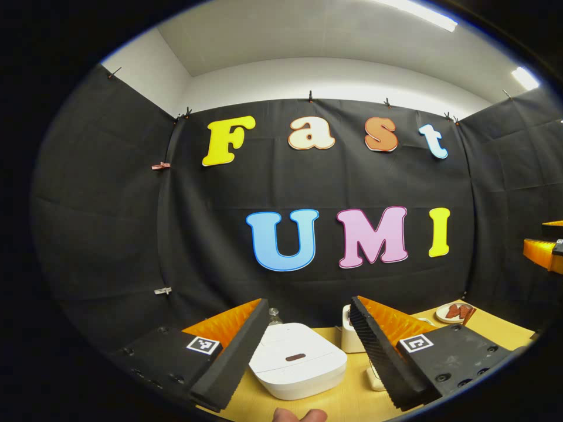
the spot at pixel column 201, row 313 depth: 0.815 m
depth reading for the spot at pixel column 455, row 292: 0.576 m
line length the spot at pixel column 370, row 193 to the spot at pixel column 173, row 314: 1.275 m
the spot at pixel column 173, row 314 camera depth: 0.769 m
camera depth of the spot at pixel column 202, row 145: 0.935 m
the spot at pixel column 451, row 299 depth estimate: 0.576 m
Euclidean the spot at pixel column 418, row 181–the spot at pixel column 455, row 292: 0.732 m
